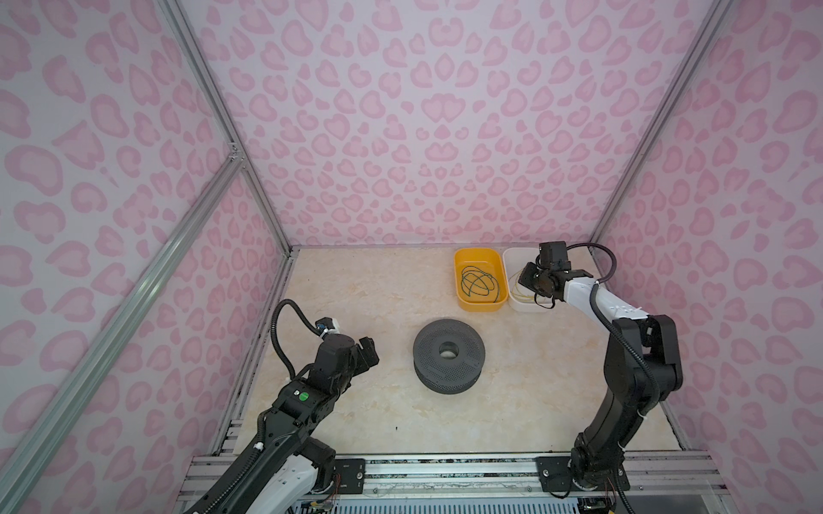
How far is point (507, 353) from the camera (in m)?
0.951
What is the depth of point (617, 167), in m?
1.018
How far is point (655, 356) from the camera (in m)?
0.527
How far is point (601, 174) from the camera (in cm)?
104.1
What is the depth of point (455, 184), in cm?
106.9
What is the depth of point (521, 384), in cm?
89.3
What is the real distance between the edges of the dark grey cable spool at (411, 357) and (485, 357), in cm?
20.1
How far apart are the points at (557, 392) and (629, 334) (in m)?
0.448
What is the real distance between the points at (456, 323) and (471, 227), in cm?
42.4
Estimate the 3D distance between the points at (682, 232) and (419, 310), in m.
0.766
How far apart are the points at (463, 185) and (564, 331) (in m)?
0.574
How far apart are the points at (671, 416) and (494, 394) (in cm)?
48.8
